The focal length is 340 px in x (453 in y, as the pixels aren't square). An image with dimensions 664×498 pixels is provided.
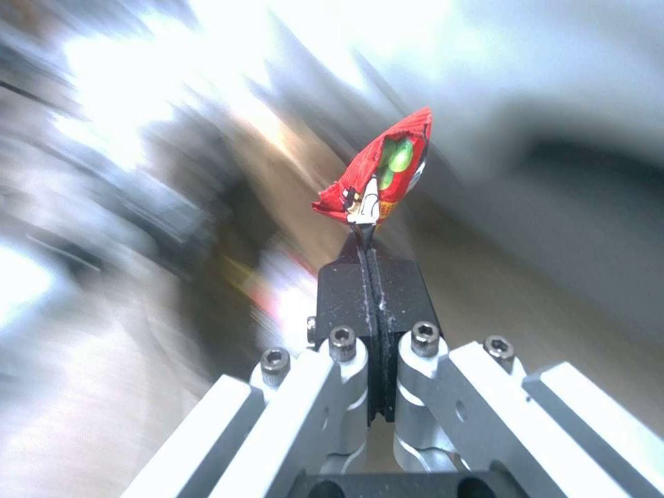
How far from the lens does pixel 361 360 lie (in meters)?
0.094

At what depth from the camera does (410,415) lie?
9.8 cm

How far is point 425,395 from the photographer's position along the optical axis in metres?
0.093

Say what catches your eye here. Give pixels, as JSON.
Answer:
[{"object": "red wrapper", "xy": [381, 172]}]

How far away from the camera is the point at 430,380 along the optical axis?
0.297ft
